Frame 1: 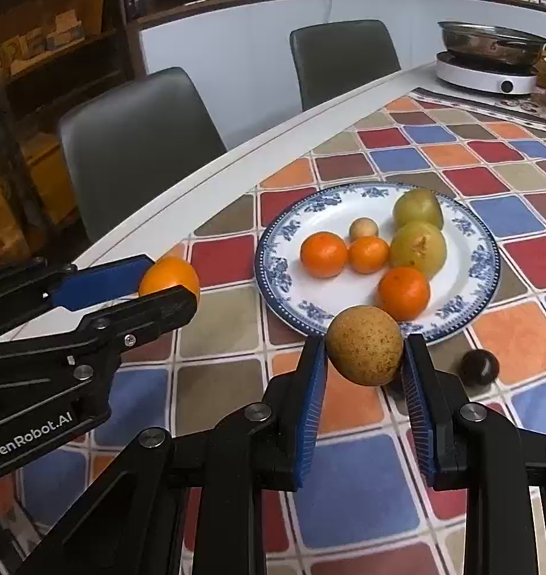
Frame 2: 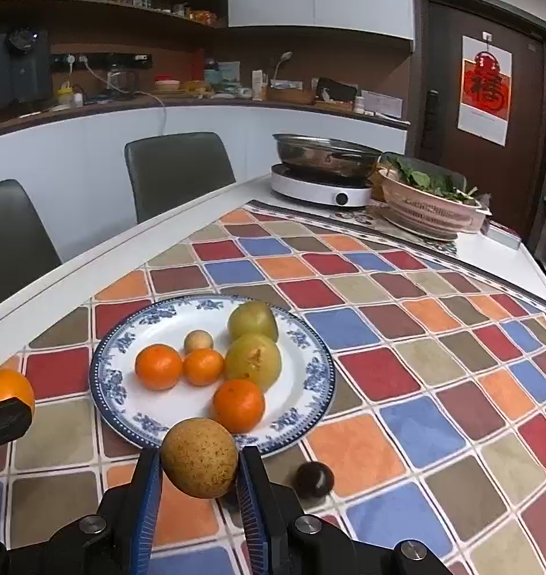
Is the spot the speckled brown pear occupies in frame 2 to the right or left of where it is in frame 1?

left

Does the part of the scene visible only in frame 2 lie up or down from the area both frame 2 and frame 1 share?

up

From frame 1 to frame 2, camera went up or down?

up

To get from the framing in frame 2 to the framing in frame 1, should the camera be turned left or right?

left

